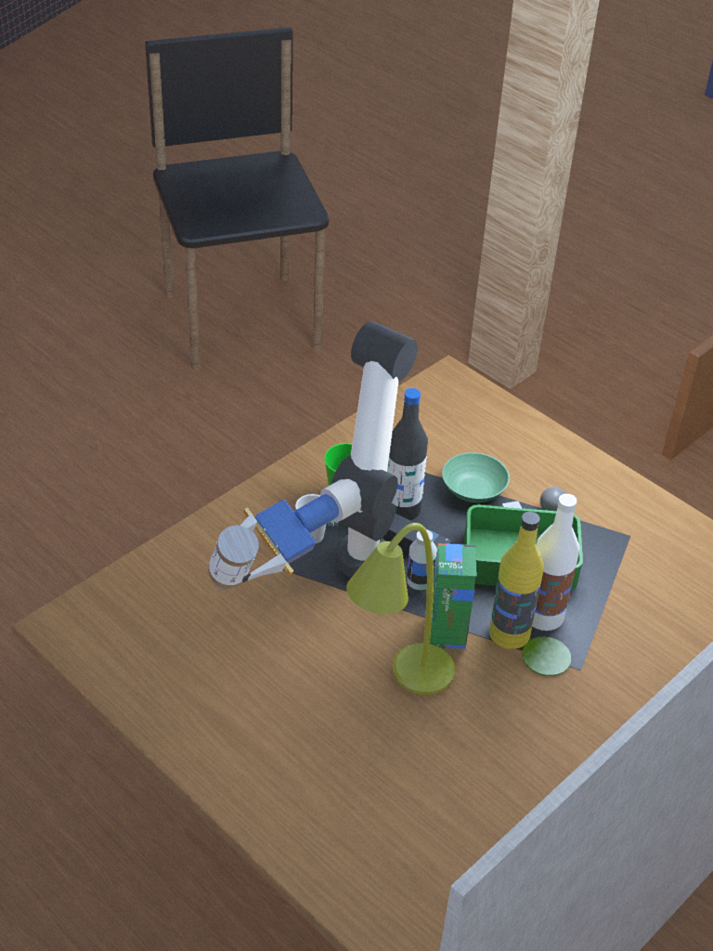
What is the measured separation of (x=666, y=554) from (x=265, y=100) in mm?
2005

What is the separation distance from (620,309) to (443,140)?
3.831 feet

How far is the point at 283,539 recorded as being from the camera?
216.2 centimetres

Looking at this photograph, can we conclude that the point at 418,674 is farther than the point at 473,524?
No

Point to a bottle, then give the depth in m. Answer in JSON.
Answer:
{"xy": [517, 588], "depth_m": 2.360}

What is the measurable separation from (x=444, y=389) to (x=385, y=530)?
1.902 feet

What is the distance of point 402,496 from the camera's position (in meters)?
2.651

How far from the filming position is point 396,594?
2.112m

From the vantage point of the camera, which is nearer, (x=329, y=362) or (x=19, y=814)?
(x=19, y=814)

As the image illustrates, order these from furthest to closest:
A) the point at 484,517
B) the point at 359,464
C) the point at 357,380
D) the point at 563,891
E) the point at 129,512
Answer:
the point at 357,380
the point at 129,512
the point at 484,517
the point at 359,464
the point at 563,891

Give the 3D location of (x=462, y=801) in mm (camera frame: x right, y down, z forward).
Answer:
(176, 538, 2232)

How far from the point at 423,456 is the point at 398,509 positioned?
0.451 ft

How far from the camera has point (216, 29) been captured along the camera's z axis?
18.740 ft

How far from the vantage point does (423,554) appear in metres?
2.506

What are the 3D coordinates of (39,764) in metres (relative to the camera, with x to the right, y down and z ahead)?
(-0.707, 0.645, 3.012)

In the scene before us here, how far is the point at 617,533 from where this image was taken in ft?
8.856

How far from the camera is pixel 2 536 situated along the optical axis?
3.516m

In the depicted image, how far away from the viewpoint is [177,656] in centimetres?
242.8
